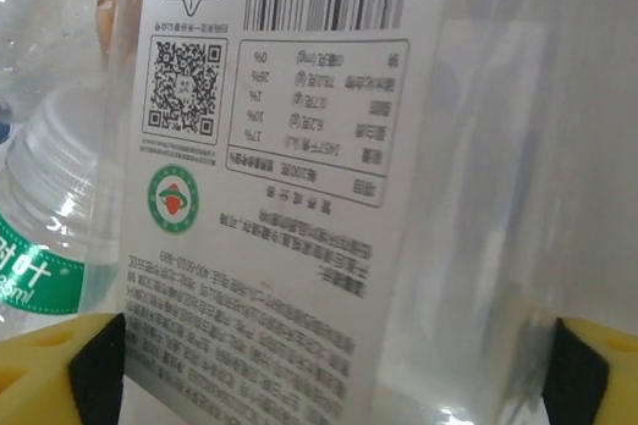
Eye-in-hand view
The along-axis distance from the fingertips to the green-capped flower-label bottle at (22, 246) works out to 0.021 metres.
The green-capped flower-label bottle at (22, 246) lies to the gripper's left.
